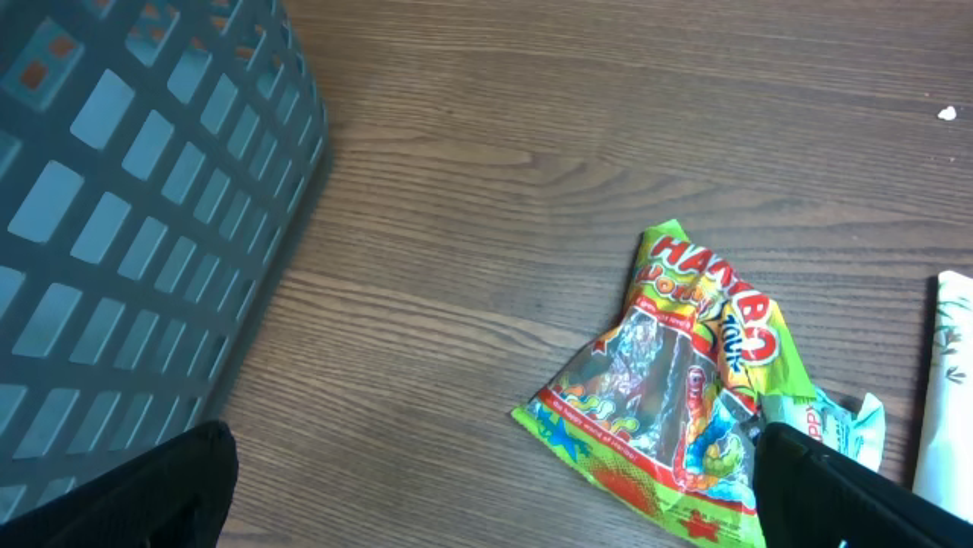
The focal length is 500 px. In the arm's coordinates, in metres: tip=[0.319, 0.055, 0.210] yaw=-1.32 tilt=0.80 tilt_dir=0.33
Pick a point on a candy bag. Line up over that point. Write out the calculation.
Candy bag: pixel (643, 413)
Spot straight below the gripper: (515, 449)
Error right in the image ≈ 0.070 m
Error up in the image ≈ 0.019 m
Image right, in the arm's axes = (cos(yaw), sin(yaw)) = (cos(-1.32), sin(-1.32)) = (0.248, -0.969)
Image up, in the arm's axes = (-sin(yaw), cos(yaw)) = (0.969, 0.248)
Move = error right × image right + error up × image up = 0.070 × (0.248, -0.969) + 0.019 × (0.969, 0.248) = (0.036, -0.063) m
New position = tip + move = (0.319, 0.055) + (0.036, -0.063) = (0.355, -0.008) m
Distance to move = √(0.036² + (-0.063)²) = 0.073 m
Lined up before the move (within 0.02 m)? 0.073 ≥ 0.02, so no
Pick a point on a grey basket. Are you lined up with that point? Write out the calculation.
Grey basket: pixel (163, 121)
Spot straight below the gripper: (515, 449)
Error right in the image ≈ -0.137 m
Error up in the image ≈ 0.123 m
Image right, in the arm's axes = (cos(yaw), sin(yaw)) = (cos(-1.32), sin(-1.32)) = (0.248, -0.969)
Image up, in the arm's axes = (-sin(yaw), cos(yaw)) = (0.969, 0.248)
Move = error right × image right + error up × image up = -0.137 × (0.248, -0.969) + 0.123 × (0.969, 0.248) = (0.085, 0.163) m
New position = tip + move = (0.319, 0.055) + (0.085, 0.163) = (0.404, 0.218) m
Distance to move = √(0.085² + 0.163²) = 0.184 m
Lined up (within 0.02 m)? 0.184 ≥ 0.02, so no
